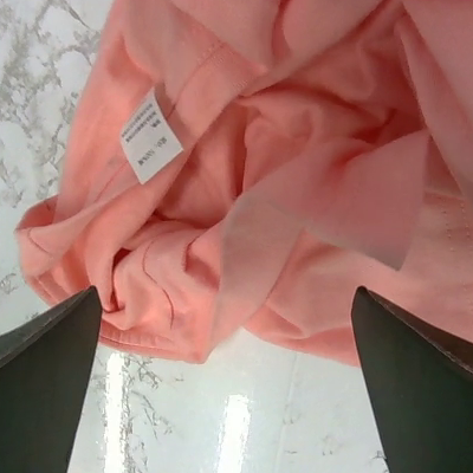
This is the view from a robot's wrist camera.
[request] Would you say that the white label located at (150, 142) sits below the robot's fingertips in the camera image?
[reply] no
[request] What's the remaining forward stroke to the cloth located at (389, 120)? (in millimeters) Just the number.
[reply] 69
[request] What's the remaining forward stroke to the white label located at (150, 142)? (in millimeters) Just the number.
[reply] 66
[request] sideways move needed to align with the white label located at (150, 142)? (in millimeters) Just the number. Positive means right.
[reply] -29
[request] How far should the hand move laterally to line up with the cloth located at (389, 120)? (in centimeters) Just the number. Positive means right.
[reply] 6.4
